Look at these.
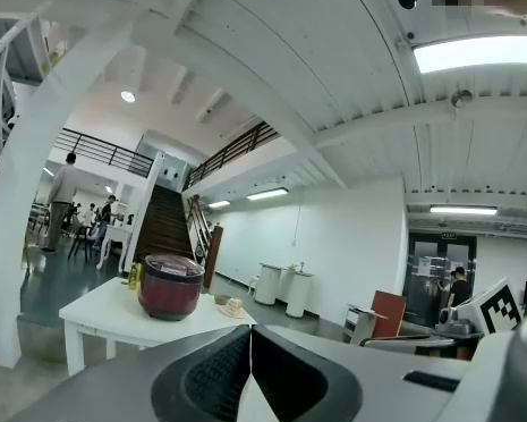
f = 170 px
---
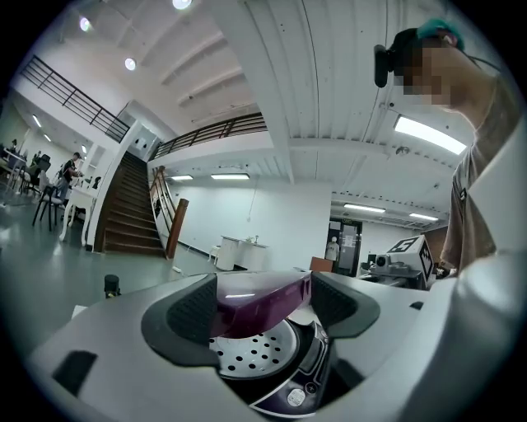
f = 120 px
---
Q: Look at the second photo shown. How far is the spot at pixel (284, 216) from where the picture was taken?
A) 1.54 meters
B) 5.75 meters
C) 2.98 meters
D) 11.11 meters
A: C)
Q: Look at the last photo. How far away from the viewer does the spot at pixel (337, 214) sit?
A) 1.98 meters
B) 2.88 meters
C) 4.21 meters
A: C)
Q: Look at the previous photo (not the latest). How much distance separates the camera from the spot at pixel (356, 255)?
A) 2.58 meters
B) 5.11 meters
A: A)
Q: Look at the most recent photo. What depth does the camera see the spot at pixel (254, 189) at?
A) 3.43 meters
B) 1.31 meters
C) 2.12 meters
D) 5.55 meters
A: A)
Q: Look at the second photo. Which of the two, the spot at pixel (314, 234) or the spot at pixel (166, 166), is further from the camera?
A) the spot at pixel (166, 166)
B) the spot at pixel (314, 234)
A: A)
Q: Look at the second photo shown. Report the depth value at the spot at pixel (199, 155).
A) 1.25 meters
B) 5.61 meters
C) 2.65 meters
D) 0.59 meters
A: C)
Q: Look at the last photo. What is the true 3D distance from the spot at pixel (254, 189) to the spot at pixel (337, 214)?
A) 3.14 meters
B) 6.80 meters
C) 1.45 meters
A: A)
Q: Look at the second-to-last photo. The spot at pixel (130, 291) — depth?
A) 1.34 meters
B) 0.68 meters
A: B)
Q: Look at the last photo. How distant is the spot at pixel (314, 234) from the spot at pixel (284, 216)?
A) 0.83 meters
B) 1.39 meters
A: A)
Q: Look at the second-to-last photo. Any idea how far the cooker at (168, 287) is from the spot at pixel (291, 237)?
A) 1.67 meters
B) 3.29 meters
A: B)
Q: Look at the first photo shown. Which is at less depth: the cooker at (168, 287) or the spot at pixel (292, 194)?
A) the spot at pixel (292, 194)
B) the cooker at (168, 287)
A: B)
